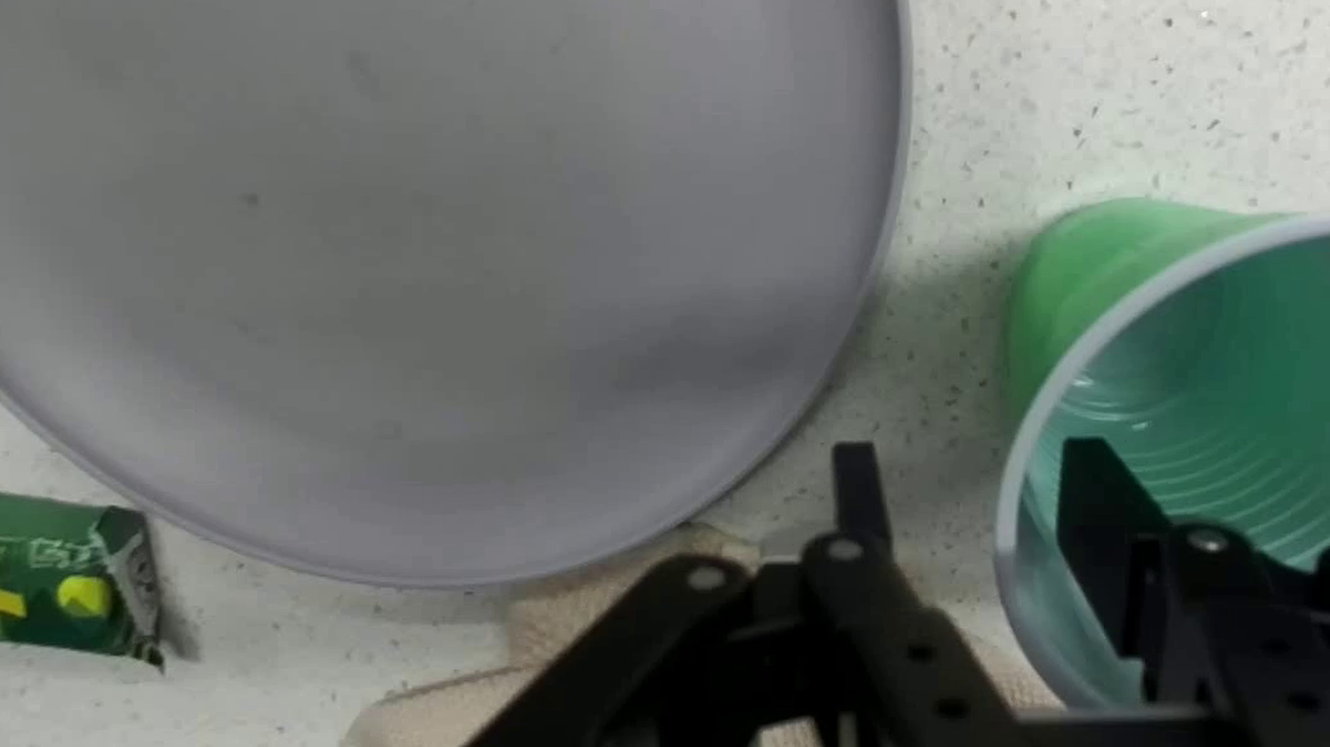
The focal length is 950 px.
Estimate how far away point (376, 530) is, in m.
0.27
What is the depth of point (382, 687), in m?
0.30
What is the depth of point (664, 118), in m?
0.23
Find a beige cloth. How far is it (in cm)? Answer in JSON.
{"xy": [412, 729], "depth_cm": 29.6}
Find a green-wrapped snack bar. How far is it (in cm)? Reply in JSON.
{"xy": [62, 570], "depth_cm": 26.8}
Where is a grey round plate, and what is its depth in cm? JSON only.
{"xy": [429, 209], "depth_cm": 24.3}
